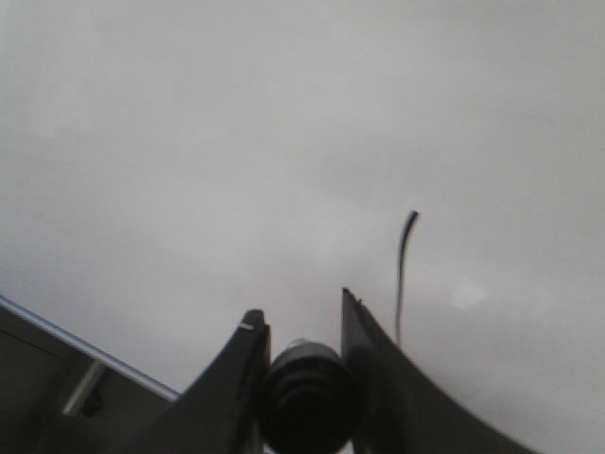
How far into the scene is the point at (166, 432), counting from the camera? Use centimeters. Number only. 6.6
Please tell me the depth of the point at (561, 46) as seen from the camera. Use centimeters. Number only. 17.5
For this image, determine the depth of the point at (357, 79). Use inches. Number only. 8.6
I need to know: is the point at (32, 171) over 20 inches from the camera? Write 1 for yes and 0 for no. 0
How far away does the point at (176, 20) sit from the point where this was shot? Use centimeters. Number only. 25.1
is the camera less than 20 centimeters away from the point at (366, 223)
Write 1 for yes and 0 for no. 0
